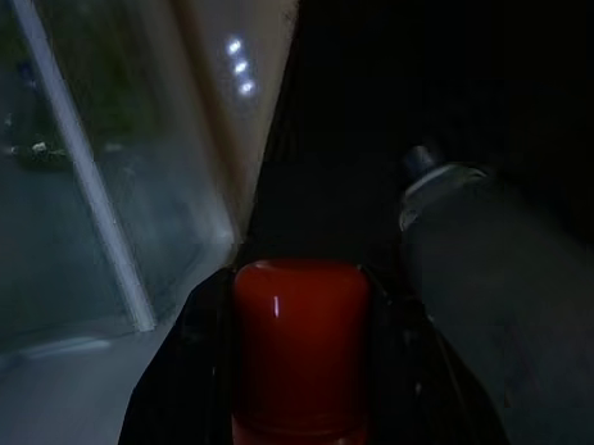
**Jaw opening for the red cap at pixel x=302, y=309? Answer in cm. Digits only.**
2.0

**longest dimension the red cap at pixel x=302, y=309
Answer in cm. Digits only.**
2.8

